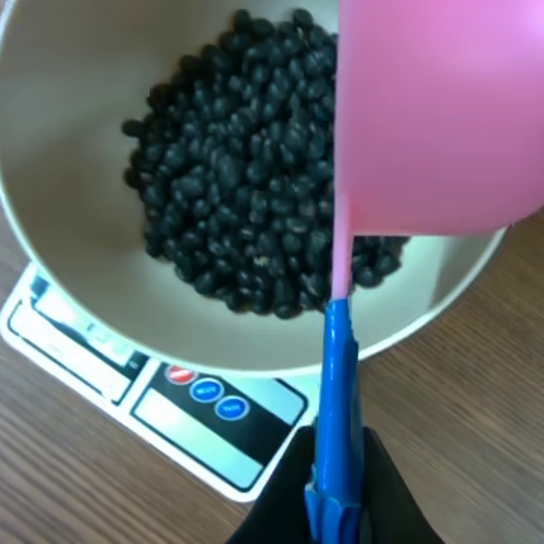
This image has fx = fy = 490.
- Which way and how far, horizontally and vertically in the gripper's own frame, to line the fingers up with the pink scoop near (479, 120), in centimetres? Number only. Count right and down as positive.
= [2.3, -6.1]
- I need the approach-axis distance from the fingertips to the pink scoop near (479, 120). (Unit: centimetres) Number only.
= 1.0
